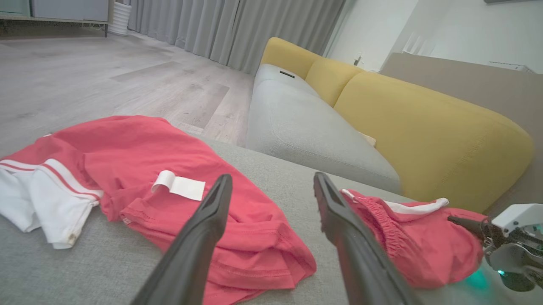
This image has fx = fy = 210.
distance camera the spot at (112, 178)
I need it in millimetres.
Answer:
201 millimetres.
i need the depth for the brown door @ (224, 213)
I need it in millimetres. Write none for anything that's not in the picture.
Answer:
none
Point to a yellow sofa, then give the depth in millimetres. Write none for anything that's not in the picture.
Answer:
(424, 127), 821 millimetres
